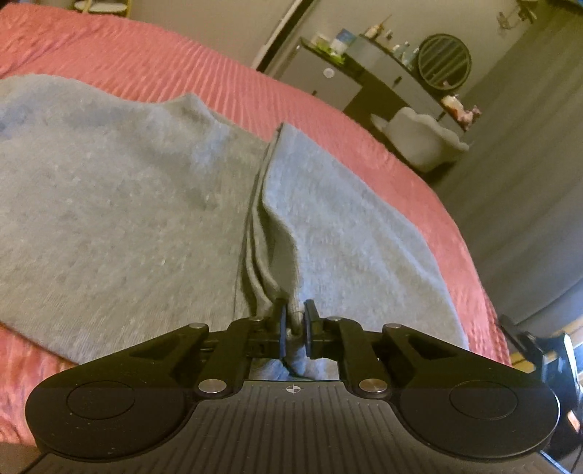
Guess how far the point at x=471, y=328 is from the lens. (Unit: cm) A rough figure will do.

Around 34 centimetres.

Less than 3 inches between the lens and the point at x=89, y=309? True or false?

False.

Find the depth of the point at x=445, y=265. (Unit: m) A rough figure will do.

0.40 metres or so.

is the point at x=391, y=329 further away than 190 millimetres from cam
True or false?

False.

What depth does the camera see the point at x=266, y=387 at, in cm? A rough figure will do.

I'd estimate 6 centimetres.

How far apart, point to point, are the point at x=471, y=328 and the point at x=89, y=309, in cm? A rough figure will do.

It comes to 47 centimetres.

